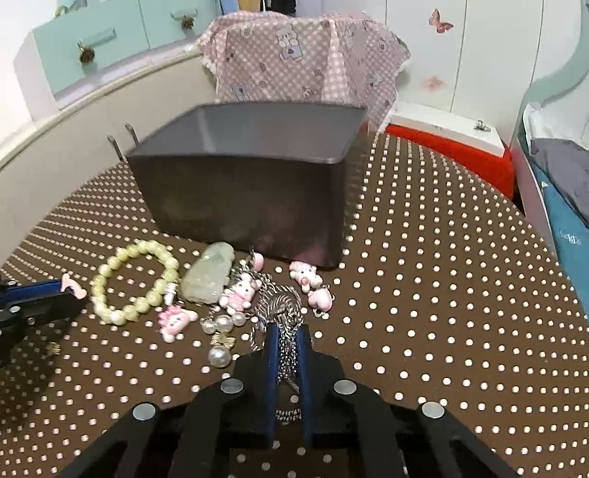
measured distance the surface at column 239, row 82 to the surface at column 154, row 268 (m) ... 0.959
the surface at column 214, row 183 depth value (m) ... 0.146
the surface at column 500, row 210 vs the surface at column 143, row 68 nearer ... surface at column 500, row 210
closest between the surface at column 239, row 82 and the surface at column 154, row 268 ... surface at column 154, row 268
